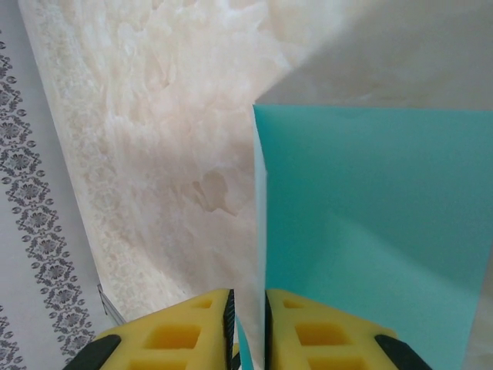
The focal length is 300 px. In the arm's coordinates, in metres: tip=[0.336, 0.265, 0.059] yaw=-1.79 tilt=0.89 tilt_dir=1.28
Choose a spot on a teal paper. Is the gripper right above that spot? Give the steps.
Teal paper: pixel (380, 198)
Going straight down, the gripper lands at: (333, 251)
Gap right in the image ≈ 0.014 m
Gap up in the image ≈ 0.028 m
Image right, in the arm's axes = (cos(yaw), sin(yaw)) = (cos(-1.79), sin(-1.79)) = (-0.217, -0.976)
Image up, in the arm's axes = (-sin(yaw), cos(yaw)) = (0.976, -0.217)
Move = gap right · image right + gap up · image up = 0.014 · (-0.217, -0.976) + 0.028 · (0.976, -0.217) = (0.024, -0.020) m
New position = tip + move = (0.336, 0.265) + (0.024, -0.020) = (0.360, 0.245) m
Distance to move = √(0.024² + (-0.020)²) = 0.031 m
Lined up (within 0.02 m)? 0.031 ≥ 0.02, so no
